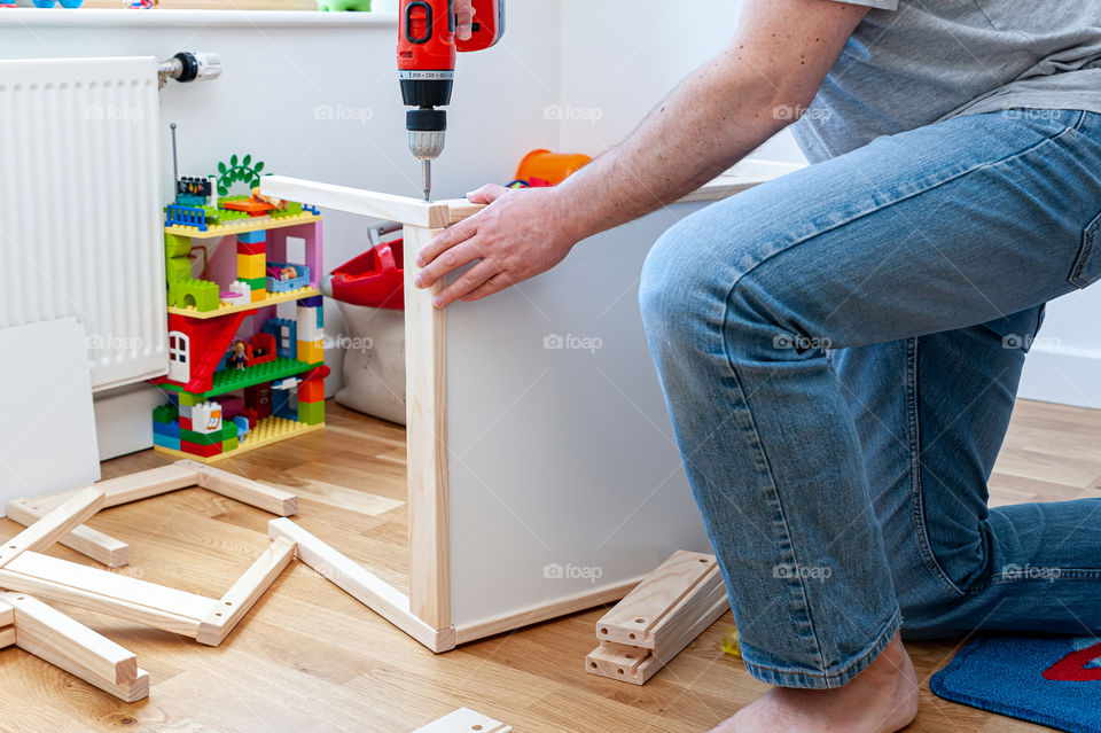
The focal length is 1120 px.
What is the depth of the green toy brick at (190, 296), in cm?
185.5
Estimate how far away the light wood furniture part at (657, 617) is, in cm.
122.7
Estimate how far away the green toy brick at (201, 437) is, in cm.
189.6
